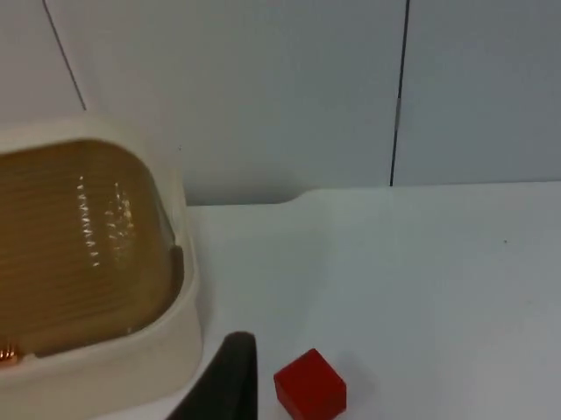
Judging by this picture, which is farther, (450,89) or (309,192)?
(309,192)

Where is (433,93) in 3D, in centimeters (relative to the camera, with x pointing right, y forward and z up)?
(18.5, 64.6, 15.9)

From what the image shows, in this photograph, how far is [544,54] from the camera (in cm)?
60.4

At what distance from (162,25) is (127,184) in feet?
0.766

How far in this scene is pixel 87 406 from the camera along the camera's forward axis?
50.5 centimetres

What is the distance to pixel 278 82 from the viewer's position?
642 mm

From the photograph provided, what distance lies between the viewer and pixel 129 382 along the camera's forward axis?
1.631ft

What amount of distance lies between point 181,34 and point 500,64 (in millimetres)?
362

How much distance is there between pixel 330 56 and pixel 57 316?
39.9 centimetres

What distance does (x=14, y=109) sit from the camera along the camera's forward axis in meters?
0.689

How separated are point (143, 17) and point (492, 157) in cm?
47.2

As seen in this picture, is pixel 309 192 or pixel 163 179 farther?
pixel 309 192

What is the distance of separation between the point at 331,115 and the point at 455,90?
0.149m

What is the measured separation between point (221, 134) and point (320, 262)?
213 mm

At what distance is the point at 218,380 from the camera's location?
0.091m

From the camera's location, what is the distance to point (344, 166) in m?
0.736

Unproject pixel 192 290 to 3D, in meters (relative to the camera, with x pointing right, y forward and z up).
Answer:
(-0.078, 0.480, -0.059)

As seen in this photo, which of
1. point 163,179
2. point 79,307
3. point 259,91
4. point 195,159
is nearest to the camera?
point 79,307

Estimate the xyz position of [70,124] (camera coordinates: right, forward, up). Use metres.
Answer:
(-0.176, 0.454, 0.085)

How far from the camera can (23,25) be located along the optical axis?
60.2 centimetres

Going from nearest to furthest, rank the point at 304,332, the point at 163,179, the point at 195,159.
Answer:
the point at 163,179
the point at 304,332
the point at 195,159

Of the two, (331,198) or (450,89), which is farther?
(331,198)

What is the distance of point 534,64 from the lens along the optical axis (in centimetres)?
61.3
